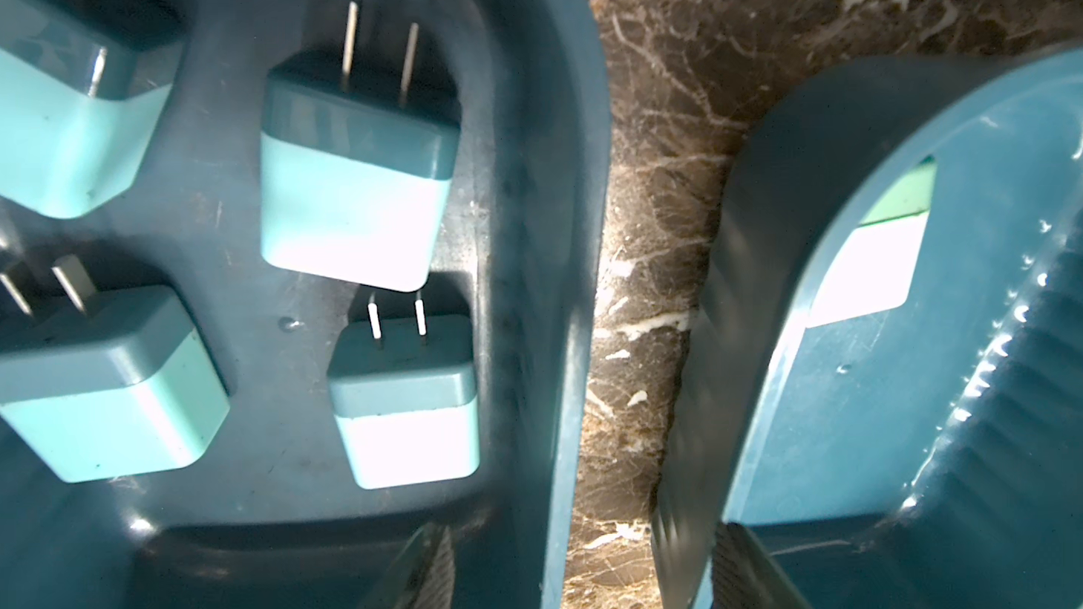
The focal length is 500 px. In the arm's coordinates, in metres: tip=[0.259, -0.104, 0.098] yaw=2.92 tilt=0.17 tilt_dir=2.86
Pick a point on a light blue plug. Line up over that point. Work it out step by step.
Light blue plug: pixel (99, 376)
Spot straight below the gripper: (563, 466)
Gap right in the picture ~ -0.113 m
Gap up in the picture ~ 0.006 m
Picture right, in the arm's axes = (cos(yaw), sin(yaw)) = (cos(2.92), sin(2.92)) = (-0.976, 0.220)
Picture up, in the arm's axes = (-sin(yaw), cos(yaw)) = (-0.220, -0.976)
Move = gap right * picture right + gap up * picture up = -0.113 * (-0.976, 0.220) + 0.006 * (-0.220, -0.976) = (0.109, -0.031) m
Target = tip + move = (0.259, -0.104) + (0.109, -0.031) = (0.368, -0.135) m
Distance to move = sqrt(0.109**2 + (-0.031)**2) = 0.113 m
Lined up already (within 0.02 m)? 0.113 >= 0.02, so no
